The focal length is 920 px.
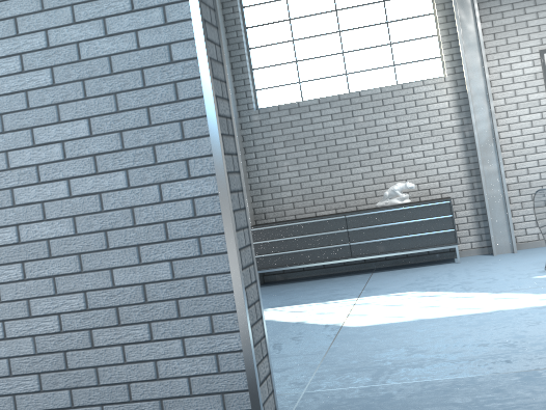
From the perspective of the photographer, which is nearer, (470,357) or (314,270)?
(470,357)

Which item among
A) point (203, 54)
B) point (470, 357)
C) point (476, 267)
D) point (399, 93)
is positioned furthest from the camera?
point (399, 93)

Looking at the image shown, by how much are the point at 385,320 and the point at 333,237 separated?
131 inches

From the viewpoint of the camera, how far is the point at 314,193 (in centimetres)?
1064

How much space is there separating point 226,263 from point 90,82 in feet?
2.78

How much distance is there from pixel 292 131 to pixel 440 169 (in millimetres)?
1720

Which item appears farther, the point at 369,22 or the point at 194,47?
the point at 369,22

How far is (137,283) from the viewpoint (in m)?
3.41

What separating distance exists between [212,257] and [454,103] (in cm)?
743

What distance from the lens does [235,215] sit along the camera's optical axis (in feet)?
11.2

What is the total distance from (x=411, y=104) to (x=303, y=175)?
57.3 inches

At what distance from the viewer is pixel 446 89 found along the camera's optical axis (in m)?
10.3

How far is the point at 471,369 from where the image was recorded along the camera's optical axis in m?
4.86

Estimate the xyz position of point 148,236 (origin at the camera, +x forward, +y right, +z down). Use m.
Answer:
(3.40, -0.46, 0.12)

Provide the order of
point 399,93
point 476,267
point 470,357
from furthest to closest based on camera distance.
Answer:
point 399,93
point 476,267
point 470,357

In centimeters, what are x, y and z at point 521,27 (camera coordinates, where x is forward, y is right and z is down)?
(1017, 269, -193)

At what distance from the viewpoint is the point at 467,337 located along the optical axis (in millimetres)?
5713

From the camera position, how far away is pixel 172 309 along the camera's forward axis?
339cm

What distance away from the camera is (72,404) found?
3481 millimetres

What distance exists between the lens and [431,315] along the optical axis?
6.76m

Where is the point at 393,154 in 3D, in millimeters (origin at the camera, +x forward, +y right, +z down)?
(10467, 1354, -575)

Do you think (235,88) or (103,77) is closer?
(103,77)

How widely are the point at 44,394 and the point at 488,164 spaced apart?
7.41 m
